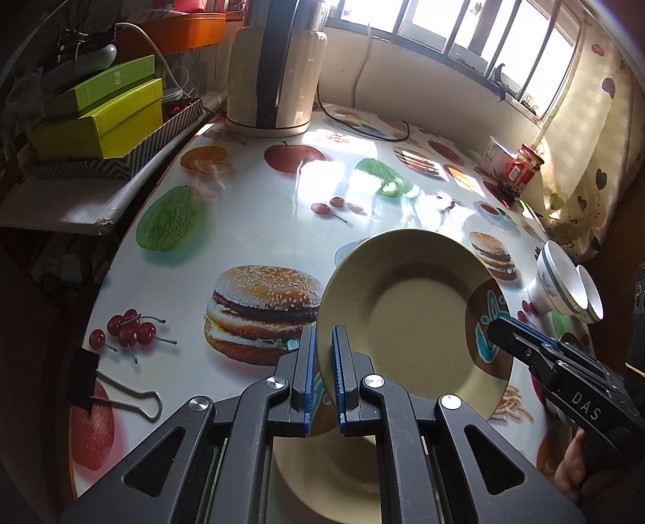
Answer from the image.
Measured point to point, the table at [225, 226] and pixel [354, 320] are 6.0 in apart.
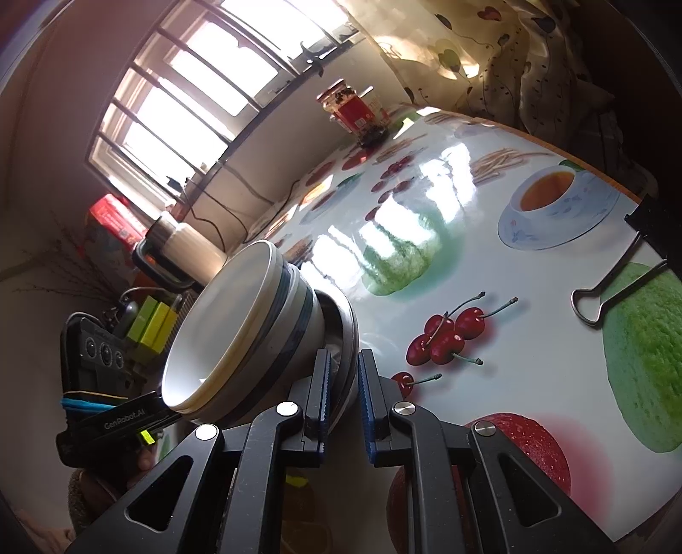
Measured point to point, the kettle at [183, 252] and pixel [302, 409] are 24.3 in apart.
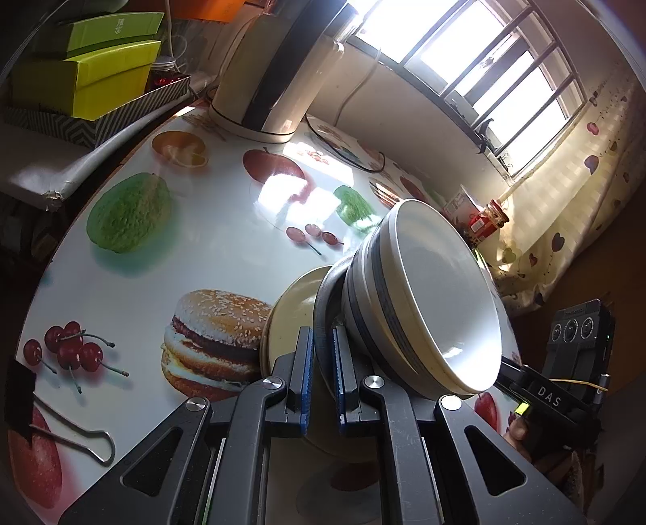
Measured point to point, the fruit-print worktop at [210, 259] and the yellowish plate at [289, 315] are 3.1 in apart.
